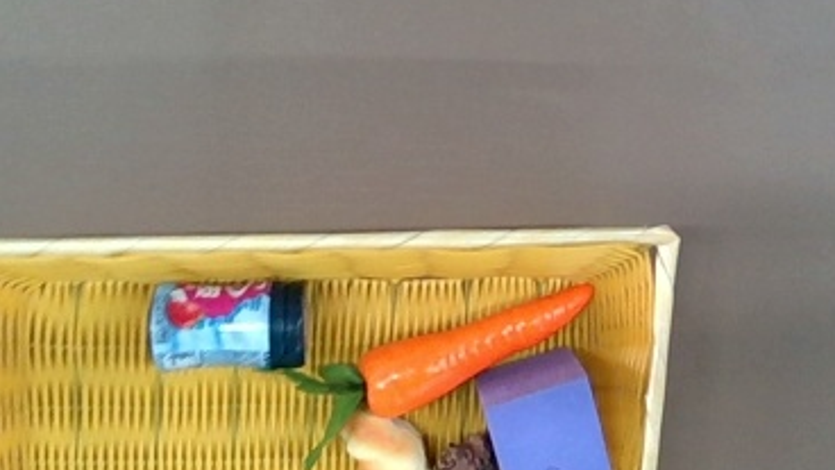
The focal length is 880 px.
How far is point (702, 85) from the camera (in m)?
0.520
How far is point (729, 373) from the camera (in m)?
0.556
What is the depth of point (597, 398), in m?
0.521
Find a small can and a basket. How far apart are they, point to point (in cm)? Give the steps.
Small can: at (200, 323), depth ≈ 45.6 cm
Basket: at (55, 439), depth ≈ 50.6 cm
Difference across the image ≈ 12.6 cm
Depth difference = 50.6 − 45.6 = 5.0 cm
Total distance = √(difference across the image² + depth difference²) = √(12.6² + 5.0²) = 13.6 cm
